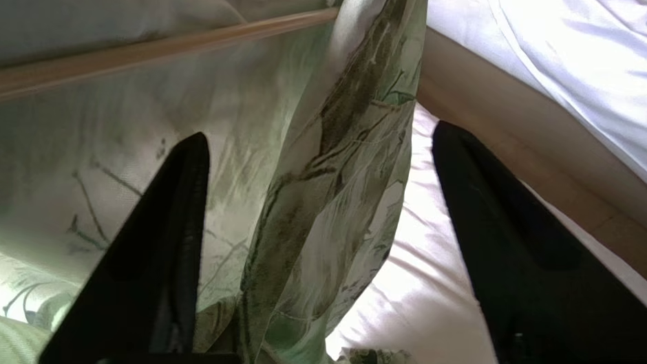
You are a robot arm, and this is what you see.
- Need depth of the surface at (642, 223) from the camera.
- It's about 122.9 centimetres away.
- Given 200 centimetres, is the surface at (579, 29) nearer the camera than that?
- yes
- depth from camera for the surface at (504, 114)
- About 147.5 centimetres.
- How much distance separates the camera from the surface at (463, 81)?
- The camera is 157.0 centimetres from the surface at (463, 81).
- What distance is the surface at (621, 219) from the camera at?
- That's 128.5 centimetres.
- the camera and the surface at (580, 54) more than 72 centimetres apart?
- yes
